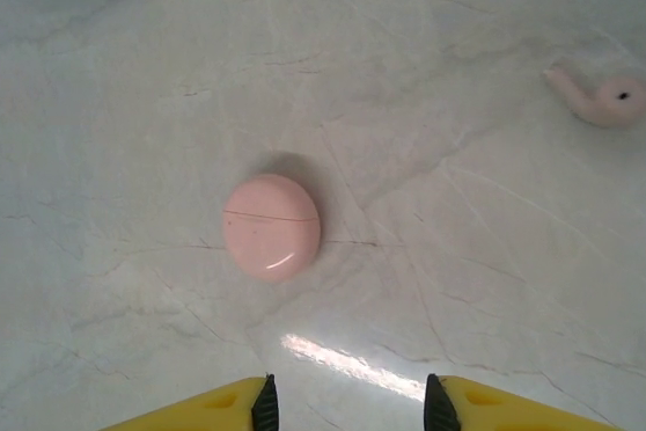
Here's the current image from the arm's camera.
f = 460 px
the pink case near (272, 226) left-right relation to gripper: Left.
remaining stroke from the fingertips to the pink case near (272, 226): 10.9 cm.
